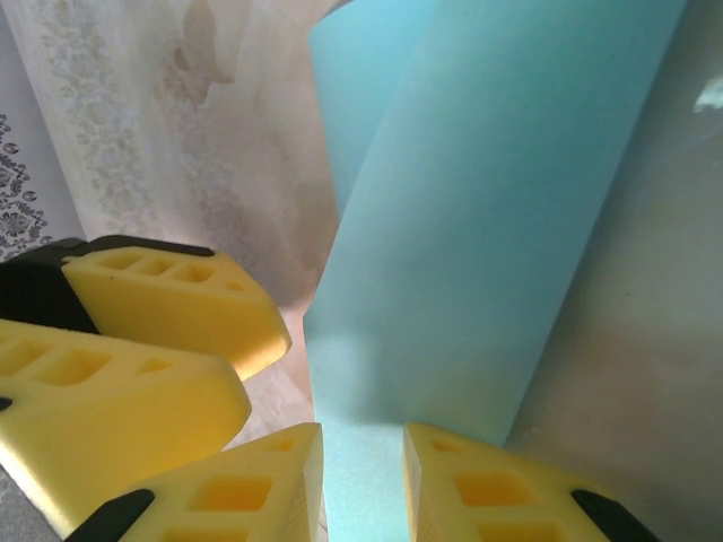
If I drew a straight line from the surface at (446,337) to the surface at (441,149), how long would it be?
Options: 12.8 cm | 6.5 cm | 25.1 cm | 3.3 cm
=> 3.3 cm
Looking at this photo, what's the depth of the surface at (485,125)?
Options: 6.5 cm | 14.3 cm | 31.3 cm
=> 6.5 cm
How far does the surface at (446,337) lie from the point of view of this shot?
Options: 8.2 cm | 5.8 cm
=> 8.2 cm
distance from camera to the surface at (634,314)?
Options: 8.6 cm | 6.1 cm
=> 6.1 cm
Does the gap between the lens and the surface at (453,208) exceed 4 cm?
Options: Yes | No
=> Yes
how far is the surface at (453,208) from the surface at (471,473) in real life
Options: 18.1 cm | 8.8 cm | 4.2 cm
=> 4.2 cm
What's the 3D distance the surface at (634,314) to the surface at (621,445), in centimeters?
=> 2.3 cm
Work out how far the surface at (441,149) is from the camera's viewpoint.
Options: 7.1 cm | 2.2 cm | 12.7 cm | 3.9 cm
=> 7.1 cm
